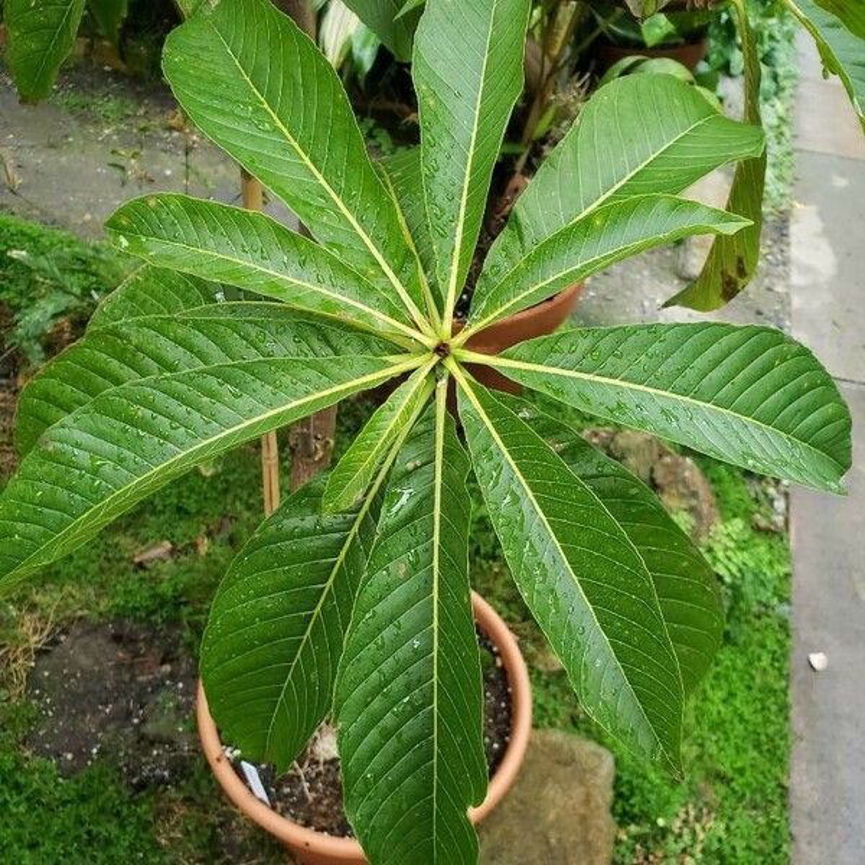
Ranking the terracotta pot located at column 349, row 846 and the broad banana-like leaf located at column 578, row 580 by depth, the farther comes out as the terracotta pot.
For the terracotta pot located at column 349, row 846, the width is 25.8 cm.
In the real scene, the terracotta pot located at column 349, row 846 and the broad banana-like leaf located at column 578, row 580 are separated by 47.2 cm, point to point.
